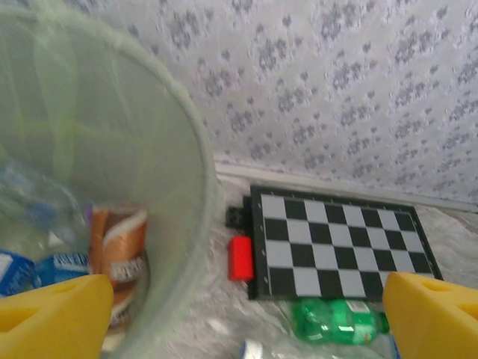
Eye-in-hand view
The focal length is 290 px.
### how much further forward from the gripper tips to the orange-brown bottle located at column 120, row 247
About 177 millimeters.

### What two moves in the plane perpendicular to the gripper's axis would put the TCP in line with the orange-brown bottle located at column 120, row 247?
Move 132 millimeters to the left and 125 millimeters down.

